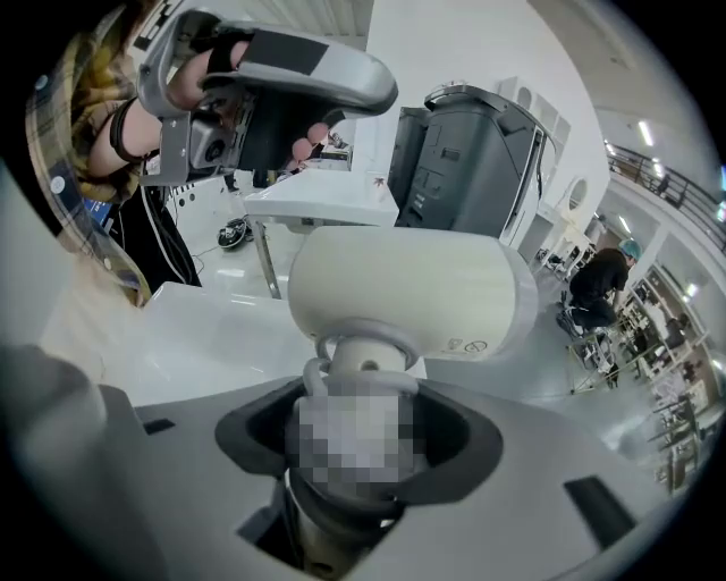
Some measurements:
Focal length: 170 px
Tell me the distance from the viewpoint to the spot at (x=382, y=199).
0.513 m from the camera.

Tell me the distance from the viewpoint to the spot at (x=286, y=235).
1.733 m from the camera.

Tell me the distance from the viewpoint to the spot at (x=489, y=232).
0.697 m from the camera.

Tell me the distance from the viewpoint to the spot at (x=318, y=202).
0.433 m from the camera.

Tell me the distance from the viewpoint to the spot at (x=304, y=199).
0.443 m from the camera.

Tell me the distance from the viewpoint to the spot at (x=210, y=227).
1.709 m from the camera.

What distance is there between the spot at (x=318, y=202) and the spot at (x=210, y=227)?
roughly 2.295 m

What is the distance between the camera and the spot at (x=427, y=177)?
The depth is 0.778 m.

